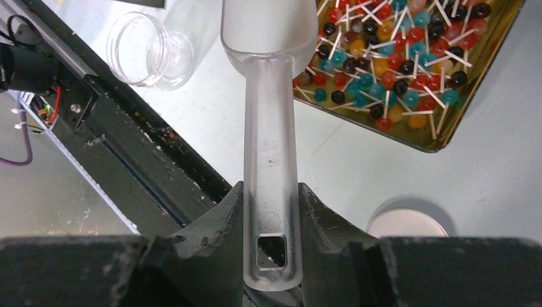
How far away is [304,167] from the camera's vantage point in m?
0.321

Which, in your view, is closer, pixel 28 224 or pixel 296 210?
pixel 296 210

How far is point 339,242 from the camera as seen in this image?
0.070 meters

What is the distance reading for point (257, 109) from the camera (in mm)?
133

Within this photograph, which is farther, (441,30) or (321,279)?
(441,30)

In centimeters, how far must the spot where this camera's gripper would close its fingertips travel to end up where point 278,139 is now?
3.4

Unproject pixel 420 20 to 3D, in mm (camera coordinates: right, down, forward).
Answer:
(142, -129, 262)

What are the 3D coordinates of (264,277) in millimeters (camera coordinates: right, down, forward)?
(-3, 50, 112)

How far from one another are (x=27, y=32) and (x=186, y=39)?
0.296m

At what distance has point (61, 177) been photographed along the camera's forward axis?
0.444m

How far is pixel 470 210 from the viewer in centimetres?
26.9

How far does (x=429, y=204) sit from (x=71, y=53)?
21.47 inches

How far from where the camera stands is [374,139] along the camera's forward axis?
29.5 cm

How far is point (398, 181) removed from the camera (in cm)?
28.9

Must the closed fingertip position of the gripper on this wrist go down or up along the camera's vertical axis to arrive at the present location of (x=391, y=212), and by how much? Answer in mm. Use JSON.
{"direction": "down", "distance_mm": 44}

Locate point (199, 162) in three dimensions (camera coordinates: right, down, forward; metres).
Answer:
(-0.102, 0.012, 0.378)

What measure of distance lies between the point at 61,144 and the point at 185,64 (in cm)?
25.9

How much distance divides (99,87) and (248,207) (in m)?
0.406

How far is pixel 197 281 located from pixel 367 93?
0.273m

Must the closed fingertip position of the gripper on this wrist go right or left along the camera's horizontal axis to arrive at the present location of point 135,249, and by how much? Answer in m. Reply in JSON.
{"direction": "left", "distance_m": 0.017}

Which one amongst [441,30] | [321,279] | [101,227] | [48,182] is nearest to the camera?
[321,279]

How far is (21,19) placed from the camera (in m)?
0.442

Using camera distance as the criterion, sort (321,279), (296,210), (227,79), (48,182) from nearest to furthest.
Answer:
(321,279) → (296,210) → (227,79) → (48,182)

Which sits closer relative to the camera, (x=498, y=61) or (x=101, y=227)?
(x=498, y=61)

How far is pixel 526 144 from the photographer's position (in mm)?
253

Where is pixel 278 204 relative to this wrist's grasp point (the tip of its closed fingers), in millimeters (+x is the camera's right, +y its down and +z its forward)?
(3, 4, -33)

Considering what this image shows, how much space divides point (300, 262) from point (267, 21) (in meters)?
0.120
